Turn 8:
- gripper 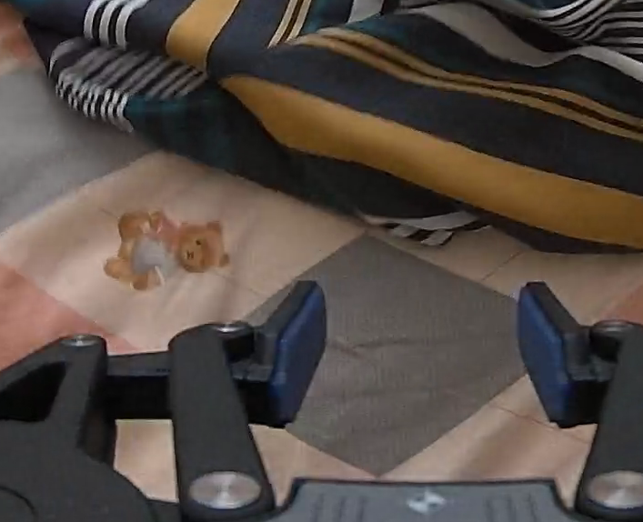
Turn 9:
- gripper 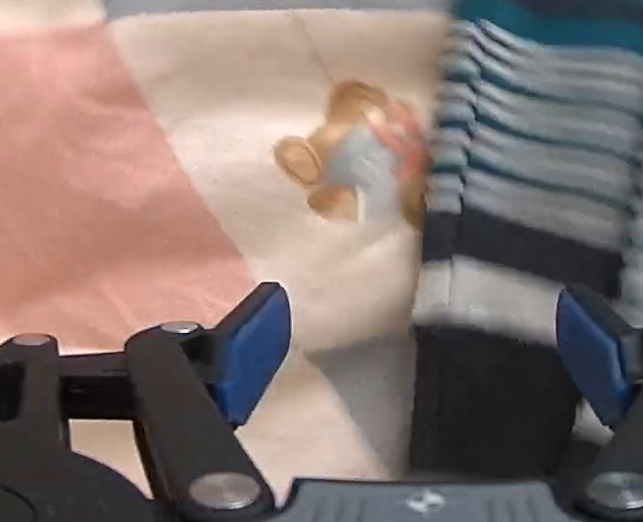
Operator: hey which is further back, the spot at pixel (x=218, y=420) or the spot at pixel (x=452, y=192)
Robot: the spot at pixel (x=452, y=192)
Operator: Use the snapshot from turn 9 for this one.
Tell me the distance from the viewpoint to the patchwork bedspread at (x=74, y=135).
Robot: about 8.5 inches
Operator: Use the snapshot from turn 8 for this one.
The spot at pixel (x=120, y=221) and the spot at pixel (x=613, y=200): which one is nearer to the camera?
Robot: the spot at pixel (x=613, y=200)
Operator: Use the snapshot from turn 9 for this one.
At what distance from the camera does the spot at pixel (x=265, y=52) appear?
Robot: about 8.3 inches
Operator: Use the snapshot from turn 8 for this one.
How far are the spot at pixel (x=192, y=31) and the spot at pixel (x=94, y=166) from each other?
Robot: about 4.0 inches
